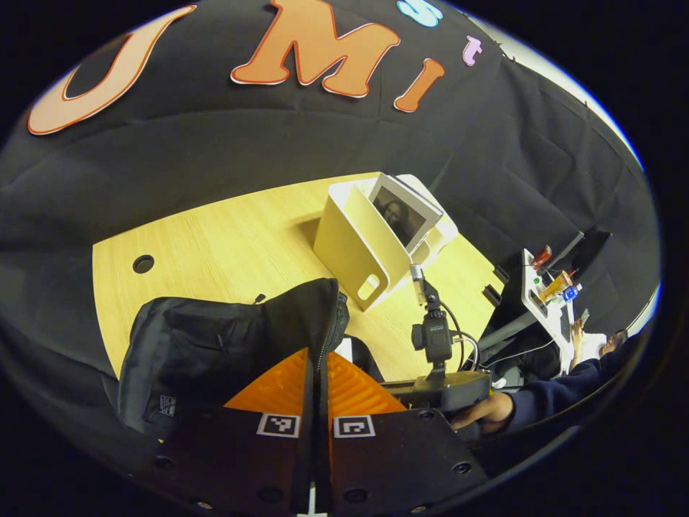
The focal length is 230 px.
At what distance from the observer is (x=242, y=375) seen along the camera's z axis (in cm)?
28.7

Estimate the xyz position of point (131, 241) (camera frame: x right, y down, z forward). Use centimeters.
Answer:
(-54.6, -5.5, 40.2)

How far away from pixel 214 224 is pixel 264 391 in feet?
1.87

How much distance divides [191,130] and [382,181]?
43.6 centimetres

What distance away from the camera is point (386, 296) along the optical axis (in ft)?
1.84

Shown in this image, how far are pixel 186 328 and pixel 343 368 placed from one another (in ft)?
1.07

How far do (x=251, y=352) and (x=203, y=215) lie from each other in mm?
447

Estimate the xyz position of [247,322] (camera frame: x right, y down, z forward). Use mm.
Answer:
(-164, 125, 355)

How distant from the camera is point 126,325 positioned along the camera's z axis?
285 millimetres

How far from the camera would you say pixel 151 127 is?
0.25 m

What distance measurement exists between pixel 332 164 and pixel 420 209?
1.403ft

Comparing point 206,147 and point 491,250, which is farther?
point 491,250

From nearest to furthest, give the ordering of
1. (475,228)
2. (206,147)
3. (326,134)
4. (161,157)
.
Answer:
(161,157) < (206,147) < (326,134) < (475,228)

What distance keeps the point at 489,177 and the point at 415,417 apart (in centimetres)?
131.9

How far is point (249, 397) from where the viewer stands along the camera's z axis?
7.7 centimetres

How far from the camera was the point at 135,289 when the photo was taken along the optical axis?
34.2 centimetres

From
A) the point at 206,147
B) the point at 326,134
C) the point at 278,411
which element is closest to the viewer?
the point at 278,411

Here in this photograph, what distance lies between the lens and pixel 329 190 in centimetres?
45.8

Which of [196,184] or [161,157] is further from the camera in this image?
[196,184]

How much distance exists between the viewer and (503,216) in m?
1.03

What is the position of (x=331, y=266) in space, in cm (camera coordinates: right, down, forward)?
(-3.1, 2.0, 54.2)

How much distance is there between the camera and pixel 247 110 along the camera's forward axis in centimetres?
36.4

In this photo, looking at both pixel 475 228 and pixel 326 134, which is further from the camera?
pixel 475 228
